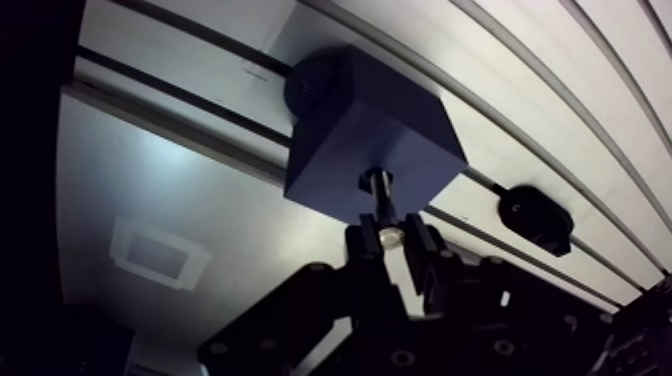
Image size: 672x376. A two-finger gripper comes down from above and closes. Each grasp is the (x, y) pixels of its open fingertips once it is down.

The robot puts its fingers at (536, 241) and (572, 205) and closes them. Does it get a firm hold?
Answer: Yes

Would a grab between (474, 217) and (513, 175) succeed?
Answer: No

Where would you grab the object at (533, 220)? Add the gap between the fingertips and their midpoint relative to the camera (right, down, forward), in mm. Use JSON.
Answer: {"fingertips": [[522, 242], [574, 196]], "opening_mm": 71, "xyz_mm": [213, 27, 315]}

